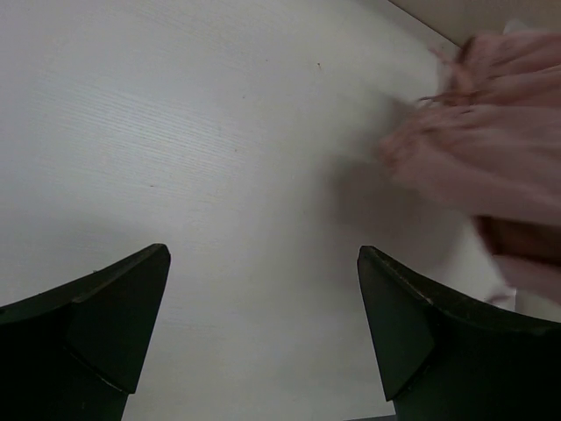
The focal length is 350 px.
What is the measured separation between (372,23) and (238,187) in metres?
0.368

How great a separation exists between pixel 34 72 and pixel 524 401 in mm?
449

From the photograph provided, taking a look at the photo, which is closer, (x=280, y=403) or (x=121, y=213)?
(x=121, y=213)

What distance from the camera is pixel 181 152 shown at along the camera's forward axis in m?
0.420

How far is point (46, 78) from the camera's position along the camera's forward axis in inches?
14.01

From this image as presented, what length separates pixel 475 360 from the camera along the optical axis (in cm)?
6.3

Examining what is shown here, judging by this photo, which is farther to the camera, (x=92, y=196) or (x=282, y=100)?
(x=282, y=100)

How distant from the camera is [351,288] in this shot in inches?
21.18

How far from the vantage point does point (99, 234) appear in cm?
37.7

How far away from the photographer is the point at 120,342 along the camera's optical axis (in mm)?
107

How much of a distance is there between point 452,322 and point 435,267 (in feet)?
2.036

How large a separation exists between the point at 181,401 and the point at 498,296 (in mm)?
666

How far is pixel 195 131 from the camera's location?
427 millimetres

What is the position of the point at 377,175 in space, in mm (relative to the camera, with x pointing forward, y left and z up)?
(566, -170, 62)

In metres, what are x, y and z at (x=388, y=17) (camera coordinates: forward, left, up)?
(0.584, -0.197, 0.337)

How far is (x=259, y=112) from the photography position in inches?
18.48

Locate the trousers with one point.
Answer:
[491,158]
